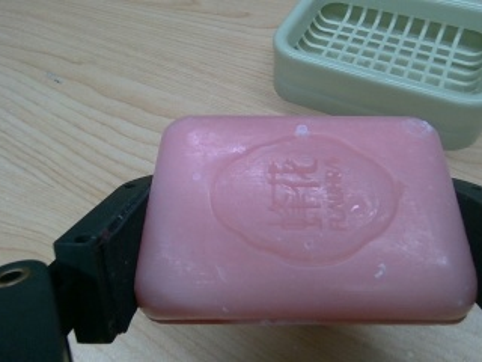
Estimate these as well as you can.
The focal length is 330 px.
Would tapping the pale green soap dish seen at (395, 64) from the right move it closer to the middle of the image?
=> Yes
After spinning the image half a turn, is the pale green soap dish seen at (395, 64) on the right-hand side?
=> No
